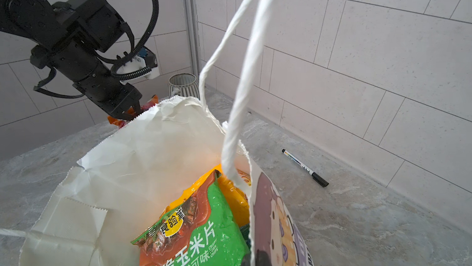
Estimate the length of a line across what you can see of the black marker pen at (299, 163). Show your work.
Actual size ≈ 14.1 cm
Opposite edges: (282, 150), (327, 185)
Size in the image = sqrt((327 - 282)^2 + (185 - 150)^2) = 57 px
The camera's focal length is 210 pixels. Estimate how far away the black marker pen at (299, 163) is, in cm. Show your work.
Distance from the camera = focal length * actual size / size in the image = 210 * 14.1 / 57 = 51.9 cm
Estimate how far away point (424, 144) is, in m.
0.439
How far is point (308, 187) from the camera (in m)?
0.491
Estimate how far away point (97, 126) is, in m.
0.597
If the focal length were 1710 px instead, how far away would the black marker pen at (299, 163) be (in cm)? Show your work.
Distance from the camera = focal length * actual size / size in the image = 1710 * 14.1 / 57 = 423.0 cm
